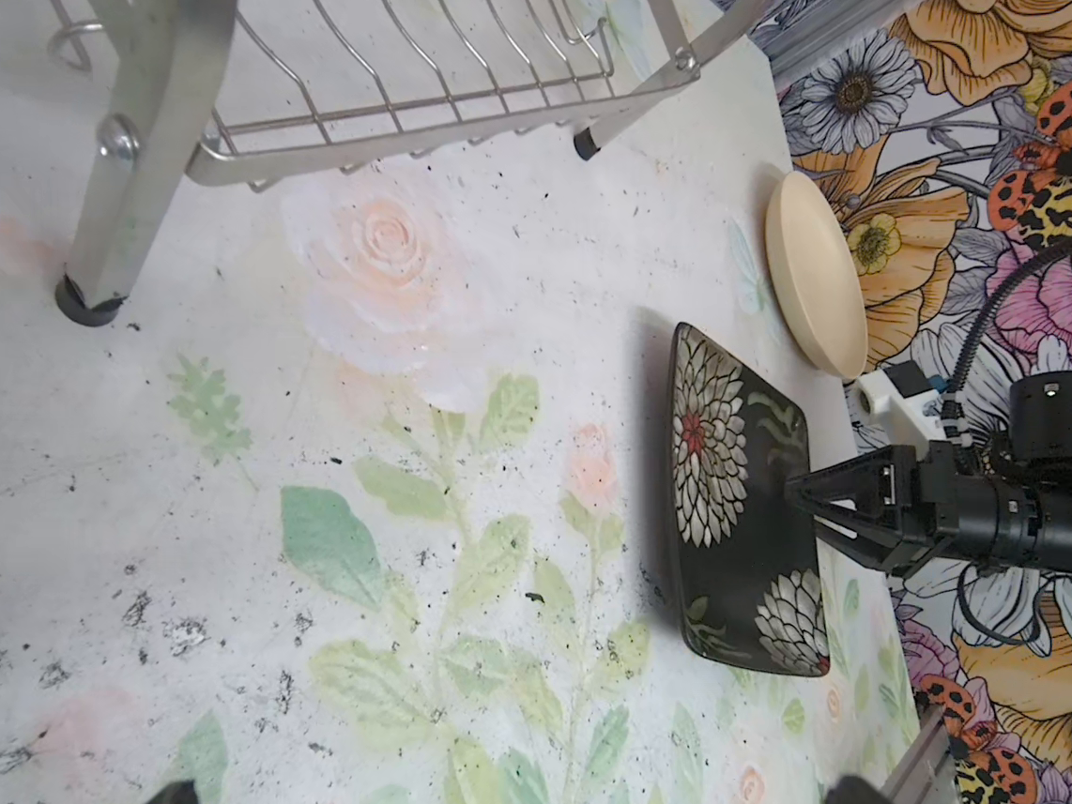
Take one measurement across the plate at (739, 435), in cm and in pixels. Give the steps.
Real size ≈ 19.4 cm
Edge pixels: (726, 351), (756, 670)
Apparent size = √((756 - 726)² + (670 - 351)²) = 320 px
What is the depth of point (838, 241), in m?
0.666
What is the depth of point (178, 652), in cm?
19.1
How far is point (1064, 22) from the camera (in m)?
0.602
